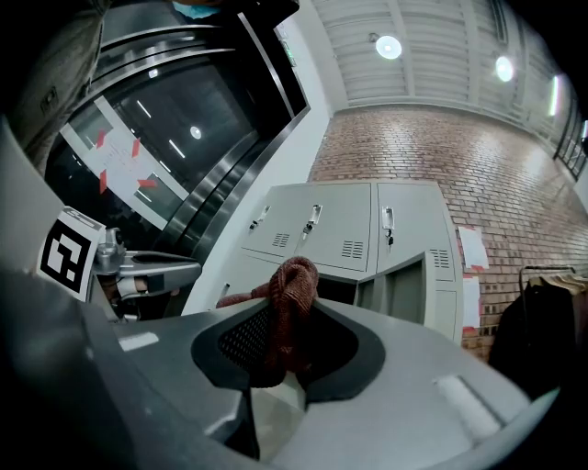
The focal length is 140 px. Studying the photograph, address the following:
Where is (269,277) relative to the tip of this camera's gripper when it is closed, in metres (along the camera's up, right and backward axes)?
(-0.124, -0.087, -0.408)

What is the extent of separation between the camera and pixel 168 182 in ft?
1.823

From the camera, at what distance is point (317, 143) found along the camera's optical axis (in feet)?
6.059

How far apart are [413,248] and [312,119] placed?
2.188 m

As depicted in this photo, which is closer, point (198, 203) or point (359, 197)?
point (359, 197)

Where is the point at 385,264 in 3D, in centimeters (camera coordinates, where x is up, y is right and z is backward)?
(-10.4, 28.6, -38.3)

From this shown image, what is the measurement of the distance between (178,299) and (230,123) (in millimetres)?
1134

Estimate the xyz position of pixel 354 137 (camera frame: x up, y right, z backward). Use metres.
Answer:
(1.409, 0.894, -1.734)

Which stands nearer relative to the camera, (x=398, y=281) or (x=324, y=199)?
(x=398, y=281)

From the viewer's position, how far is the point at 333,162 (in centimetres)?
154.5

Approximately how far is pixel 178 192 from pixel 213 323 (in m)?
0.834

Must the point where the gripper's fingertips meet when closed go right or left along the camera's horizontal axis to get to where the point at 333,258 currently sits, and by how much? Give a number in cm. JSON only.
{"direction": "right", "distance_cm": 14.2}

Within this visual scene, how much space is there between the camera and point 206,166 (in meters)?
0.720

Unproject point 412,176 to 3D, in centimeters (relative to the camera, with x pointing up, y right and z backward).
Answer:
(51.9, 111.9, -101.8)

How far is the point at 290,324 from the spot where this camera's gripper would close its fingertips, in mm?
22

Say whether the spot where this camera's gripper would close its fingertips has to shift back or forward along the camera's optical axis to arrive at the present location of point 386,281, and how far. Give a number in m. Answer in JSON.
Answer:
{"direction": "forward", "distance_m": 0.148}

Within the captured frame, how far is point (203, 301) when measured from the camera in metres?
0.524

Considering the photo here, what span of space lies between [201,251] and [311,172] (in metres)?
1.474

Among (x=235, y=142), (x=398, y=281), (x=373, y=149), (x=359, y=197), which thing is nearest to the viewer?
(x=398, y=281)

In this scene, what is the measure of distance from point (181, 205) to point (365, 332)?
874mm

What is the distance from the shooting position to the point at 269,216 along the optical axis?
71.6 centimetres

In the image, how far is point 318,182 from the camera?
28.59 inches

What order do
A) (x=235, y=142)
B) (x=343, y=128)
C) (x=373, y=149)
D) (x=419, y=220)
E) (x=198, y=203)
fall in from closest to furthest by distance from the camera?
(x=419, y=220)
(x=198, y=203)
(x=235, y=142)
(x=373, y=149)
(x=343, y=128)

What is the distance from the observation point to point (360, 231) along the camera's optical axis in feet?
1.567

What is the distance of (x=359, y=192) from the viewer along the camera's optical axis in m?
0.579

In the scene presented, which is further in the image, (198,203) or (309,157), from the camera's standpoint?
(309,157)

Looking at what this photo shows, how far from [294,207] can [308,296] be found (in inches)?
23.80
